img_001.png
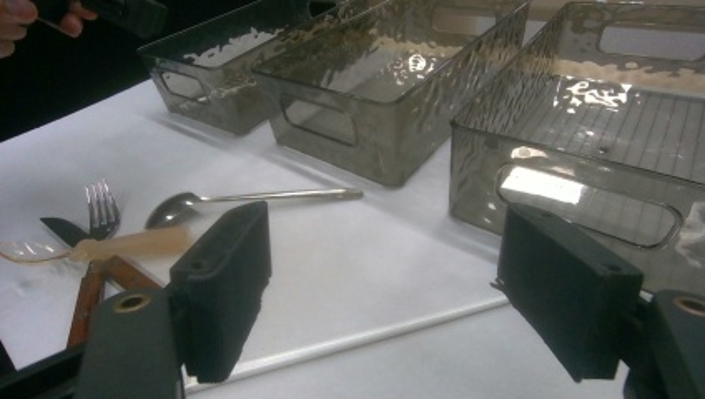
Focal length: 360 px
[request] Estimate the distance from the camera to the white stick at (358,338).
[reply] 20.3cm
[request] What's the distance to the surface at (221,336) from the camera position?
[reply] 7.1cm
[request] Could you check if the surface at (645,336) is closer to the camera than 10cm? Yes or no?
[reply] yes
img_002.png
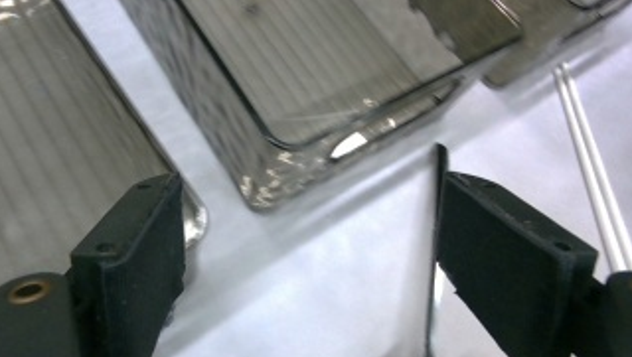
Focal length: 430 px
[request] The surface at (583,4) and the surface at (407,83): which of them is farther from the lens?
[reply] the surface at (407,83)
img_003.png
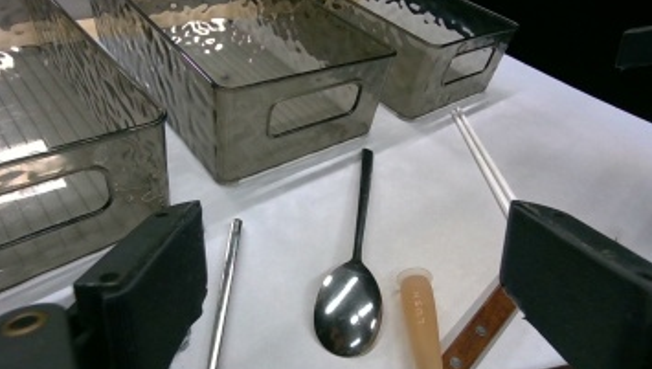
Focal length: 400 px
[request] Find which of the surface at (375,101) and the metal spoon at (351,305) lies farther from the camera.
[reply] the surface at (375,101)
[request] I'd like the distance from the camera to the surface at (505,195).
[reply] 32.8cm
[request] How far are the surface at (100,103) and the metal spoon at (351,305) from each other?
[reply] 21.9cm
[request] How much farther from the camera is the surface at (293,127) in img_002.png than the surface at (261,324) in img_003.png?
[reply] 4.9cm
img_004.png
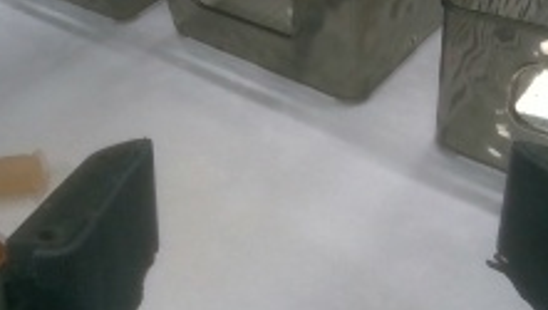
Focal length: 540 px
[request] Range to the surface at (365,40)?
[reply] 26.2cm
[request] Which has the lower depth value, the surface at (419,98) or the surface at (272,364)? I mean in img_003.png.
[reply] the surface at (272,364)
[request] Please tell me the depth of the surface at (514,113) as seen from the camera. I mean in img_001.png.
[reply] 31.2cm
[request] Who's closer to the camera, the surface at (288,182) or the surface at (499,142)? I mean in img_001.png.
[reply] the surface at (499,142)
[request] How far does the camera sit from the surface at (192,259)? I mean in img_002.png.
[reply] 21.0cm
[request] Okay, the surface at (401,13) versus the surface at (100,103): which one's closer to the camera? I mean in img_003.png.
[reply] the surface at (100,103)
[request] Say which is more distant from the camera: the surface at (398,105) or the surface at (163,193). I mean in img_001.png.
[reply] the surface at (163,193)
